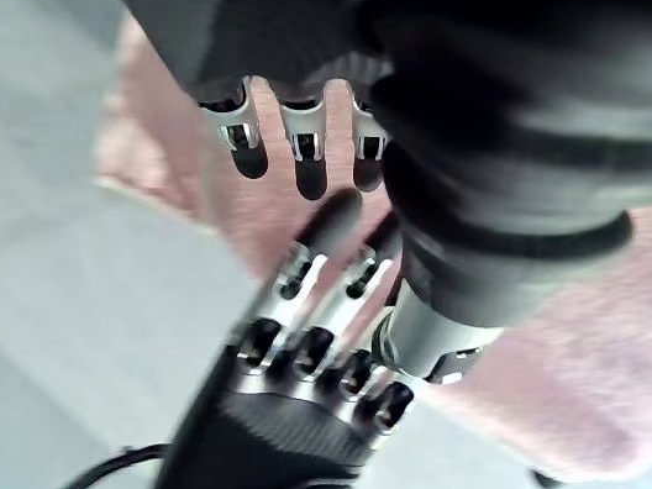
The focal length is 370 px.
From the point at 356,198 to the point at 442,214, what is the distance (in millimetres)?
89

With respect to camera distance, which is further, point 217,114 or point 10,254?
point 10,254

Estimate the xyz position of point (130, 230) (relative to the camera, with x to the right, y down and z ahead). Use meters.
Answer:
(-0.208, -0.015, 0.419)

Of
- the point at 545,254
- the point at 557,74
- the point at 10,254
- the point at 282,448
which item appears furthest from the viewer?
the point at 10,254

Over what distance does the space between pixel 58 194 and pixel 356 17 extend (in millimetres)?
490

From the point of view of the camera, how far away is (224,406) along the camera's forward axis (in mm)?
131

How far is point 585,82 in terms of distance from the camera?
4.4cm

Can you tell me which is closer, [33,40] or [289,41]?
[289,41]

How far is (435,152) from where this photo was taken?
6.1cm

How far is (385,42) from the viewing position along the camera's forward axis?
6.0cm

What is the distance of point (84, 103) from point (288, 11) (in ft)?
1.19

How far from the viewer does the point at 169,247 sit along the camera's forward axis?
403 mm

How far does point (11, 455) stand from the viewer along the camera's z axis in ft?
2.10

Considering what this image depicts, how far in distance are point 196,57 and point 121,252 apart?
1.379ft

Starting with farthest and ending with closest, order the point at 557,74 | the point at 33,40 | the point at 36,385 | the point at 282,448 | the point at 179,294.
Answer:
the point at 36,385 → the point at 179,294 → the point at 33,40 → the point at 282,448 → the point at 557,74

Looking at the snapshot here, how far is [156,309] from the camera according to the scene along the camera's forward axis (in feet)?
1.57

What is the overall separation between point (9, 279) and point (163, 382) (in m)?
0.31

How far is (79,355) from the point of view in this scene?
0.67m

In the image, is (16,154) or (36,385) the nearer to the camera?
(16,154)

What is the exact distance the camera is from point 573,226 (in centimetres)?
6.3

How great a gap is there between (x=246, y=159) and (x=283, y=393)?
100 mm

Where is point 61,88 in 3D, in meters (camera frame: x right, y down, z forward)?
(-0.237, -0.140, 0.354)

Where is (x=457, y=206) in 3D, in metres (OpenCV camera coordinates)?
(0.024, -0.007, 0.066)
